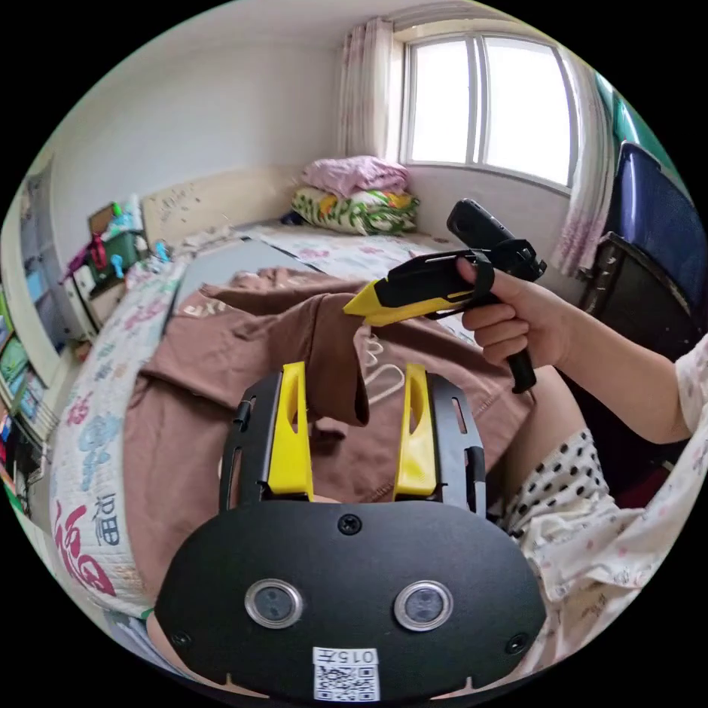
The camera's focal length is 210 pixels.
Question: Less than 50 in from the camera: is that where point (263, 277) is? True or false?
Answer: True.

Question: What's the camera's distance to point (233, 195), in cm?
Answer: 165.5 cm.

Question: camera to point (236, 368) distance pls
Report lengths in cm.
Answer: 36.1 cm.

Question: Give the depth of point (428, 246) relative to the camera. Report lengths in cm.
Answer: 130.2 cm.

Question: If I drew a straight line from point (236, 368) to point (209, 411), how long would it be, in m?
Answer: 0.099 m.

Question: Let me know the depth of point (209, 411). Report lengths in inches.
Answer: 11.4 in.

